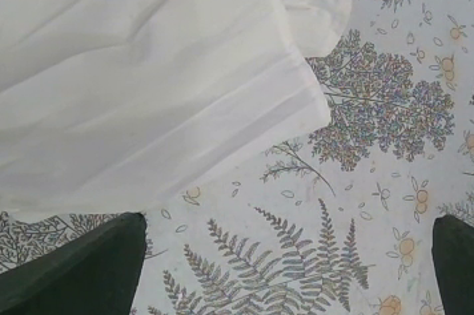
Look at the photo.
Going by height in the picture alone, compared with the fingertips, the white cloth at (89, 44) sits higher.
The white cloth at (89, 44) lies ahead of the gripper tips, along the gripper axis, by 11.1 centimetres.
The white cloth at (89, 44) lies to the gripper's left.
